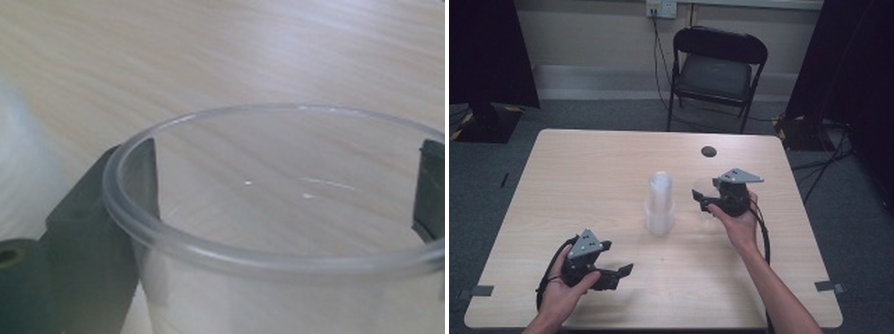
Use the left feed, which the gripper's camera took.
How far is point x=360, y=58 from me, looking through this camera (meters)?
Around 0.293 m.
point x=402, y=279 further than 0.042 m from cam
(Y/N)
Y.
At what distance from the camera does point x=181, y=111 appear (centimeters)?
Around 27.0 cm.
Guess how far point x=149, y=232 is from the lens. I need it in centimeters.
Around 6.9 cm.
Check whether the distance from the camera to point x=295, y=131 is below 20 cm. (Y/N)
Y.
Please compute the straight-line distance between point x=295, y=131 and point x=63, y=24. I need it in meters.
Around 0.286 m.
